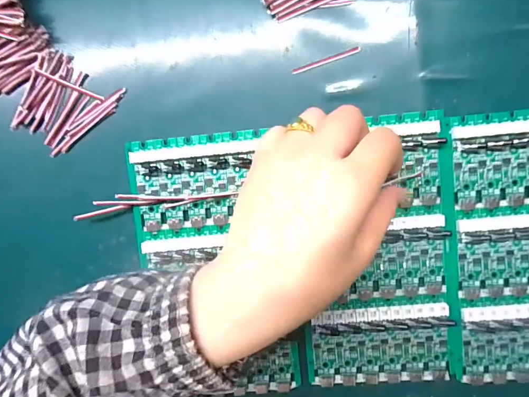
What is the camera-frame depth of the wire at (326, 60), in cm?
23.5
